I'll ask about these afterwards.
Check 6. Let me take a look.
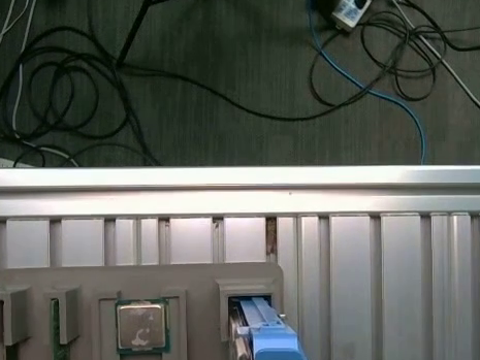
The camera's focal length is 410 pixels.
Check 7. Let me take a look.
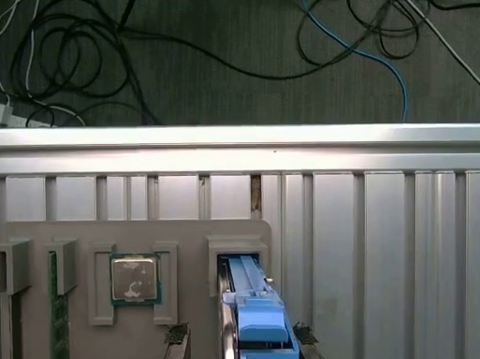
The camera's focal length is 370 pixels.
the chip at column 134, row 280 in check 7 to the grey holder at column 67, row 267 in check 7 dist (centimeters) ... 4.8
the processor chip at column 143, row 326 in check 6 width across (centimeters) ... 3.5
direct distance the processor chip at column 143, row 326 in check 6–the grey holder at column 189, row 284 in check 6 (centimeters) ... 4.3
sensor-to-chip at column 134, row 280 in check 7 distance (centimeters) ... 26.7
